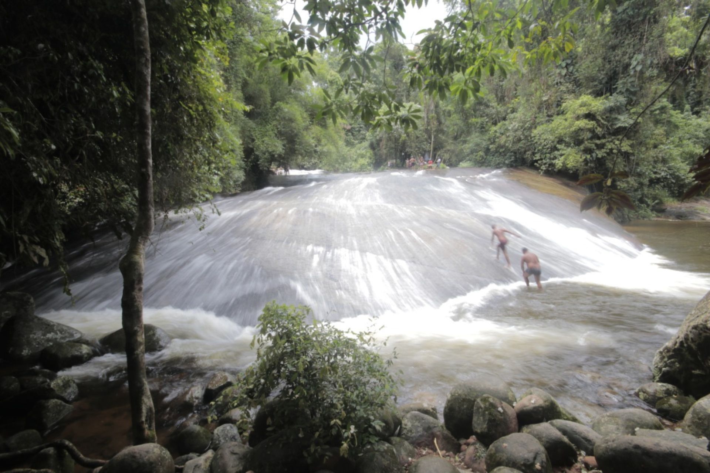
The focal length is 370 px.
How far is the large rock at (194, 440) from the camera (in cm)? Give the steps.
Edges: (176, 439), (211, 439)
Physical size ≈ 33.9 cm
Size in the image = 211 − 176 = 35 px
Distance = focal length × physical size ÷ size in the image = 370 × 33.9 ÷ 35 = 358.4 cm
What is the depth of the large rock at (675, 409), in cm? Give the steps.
Edges: (656, 402), (695, 402)
Physical size ≈ 37.2 cm
Size in the image = 695 − 656 = 39 px
Distance = focal length × physical size ÷ size in the image = 370 × 37.2 ÷ 39 = 352.9 cm
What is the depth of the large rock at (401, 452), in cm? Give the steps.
Edges: (392, 436), (406, 464)
Physical size ≈ 25.2 cm
Size in the image = √((406 − 392)² + (464 − 436)²) = 31 px
Distance = focal length × physical size ÷ size in the image = 370 × 25.2 ÷ 31 = 300.8 cm
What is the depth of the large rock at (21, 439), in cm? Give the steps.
Edges: (5, 443), (41, 436)
Physical size ≈ 34.4 cm
Size in the image = √((41 − 5)² + (443 − 436)²) = 37 px
Distance = focal length × physical size ÷ size in the image = 370 × 34.4 ÷ 37 = 344.0 cm
